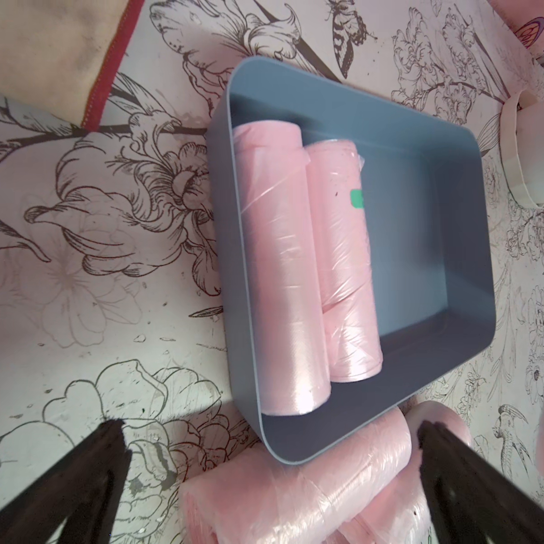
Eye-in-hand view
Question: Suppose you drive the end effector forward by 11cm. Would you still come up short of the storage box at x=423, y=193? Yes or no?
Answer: yes

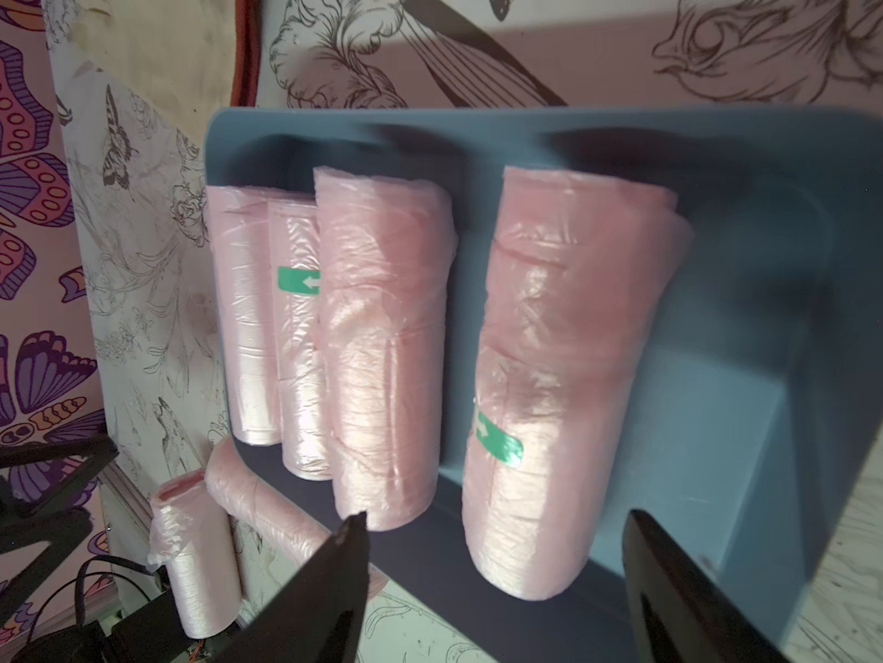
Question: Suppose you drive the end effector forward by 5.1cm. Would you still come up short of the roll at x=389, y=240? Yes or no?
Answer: yes

